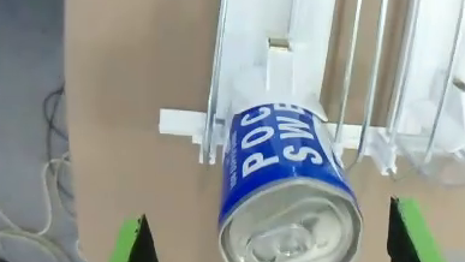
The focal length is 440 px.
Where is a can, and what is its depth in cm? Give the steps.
Position in the image: (290, 213)
Endpoints: (222, 197), (355, 197)
Apparent size = 355 - 222 = 133 px
True size ≈ 4.7 cm
Depth = focal length × true size / apparent size = 440 × 4.7 / 133 = 15.5 cm
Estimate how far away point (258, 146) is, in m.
0.168
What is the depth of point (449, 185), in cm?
30.7
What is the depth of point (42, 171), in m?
1.273
